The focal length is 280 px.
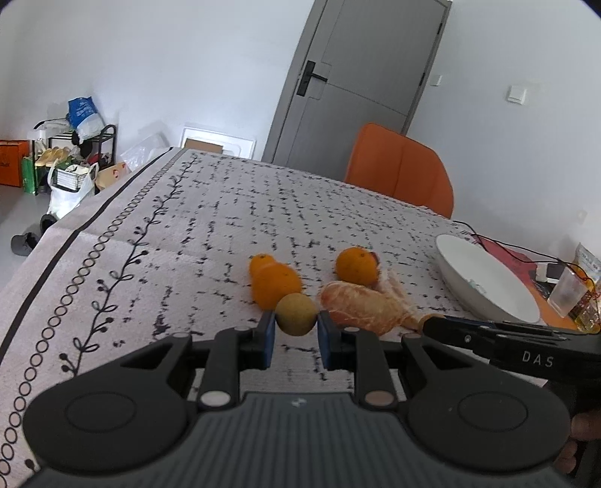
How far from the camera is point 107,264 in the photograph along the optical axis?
7.31 inches

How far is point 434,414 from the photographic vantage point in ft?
0.163

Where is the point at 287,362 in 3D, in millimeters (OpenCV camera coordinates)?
(-7, 73, 174)

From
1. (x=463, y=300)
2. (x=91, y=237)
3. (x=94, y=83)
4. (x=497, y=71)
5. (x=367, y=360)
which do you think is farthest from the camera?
(x=94, y=83)

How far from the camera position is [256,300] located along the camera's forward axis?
0.677ft

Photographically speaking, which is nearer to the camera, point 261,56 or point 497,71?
point 497,71

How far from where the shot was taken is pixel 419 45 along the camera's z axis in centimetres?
136.4

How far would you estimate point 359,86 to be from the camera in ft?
4.938

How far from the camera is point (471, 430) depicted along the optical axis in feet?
0.138

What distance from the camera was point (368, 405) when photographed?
5.7 cm

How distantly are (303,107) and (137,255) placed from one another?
63.25 inches

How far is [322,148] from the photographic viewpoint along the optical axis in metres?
1.711

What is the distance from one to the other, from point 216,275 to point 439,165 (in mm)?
958

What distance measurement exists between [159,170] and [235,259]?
0.227 m

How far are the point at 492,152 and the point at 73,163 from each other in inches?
85.52

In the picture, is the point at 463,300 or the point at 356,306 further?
the point at 463,300

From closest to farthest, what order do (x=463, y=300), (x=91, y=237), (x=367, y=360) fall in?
(x=367, y=360)
(x=91, y=237)
(x=463, y=300)

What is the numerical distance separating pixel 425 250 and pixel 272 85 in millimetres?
1475

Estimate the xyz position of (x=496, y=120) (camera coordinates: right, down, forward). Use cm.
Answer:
(93.6, -61.7, 96.9)

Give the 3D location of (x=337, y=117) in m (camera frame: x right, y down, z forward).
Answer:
(0.242, -0.839, 1.609)

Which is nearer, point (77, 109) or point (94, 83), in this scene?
point (77, 109)

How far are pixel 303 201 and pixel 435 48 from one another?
1859mm

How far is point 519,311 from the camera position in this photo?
0.312 meters
